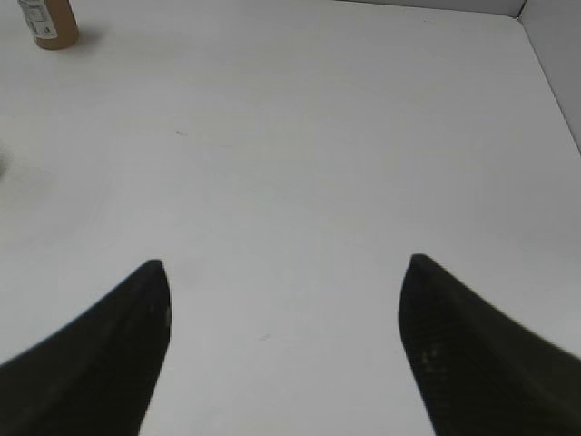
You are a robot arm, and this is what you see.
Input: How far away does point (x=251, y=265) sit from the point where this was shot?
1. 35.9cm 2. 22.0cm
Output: 1. 35.9cm
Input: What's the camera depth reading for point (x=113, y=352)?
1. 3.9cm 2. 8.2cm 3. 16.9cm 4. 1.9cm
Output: 2. 8.2cm
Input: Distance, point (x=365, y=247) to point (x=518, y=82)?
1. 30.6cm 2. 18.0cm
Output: 1. 30.6cm
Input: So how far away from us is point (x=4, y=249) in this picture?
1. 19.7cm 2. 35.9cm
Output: 2. 35.9cm
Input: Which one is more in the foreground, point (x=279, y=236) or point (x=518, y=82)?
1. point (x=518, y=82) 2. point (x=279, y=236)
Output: 2. point (x=279, y=236)
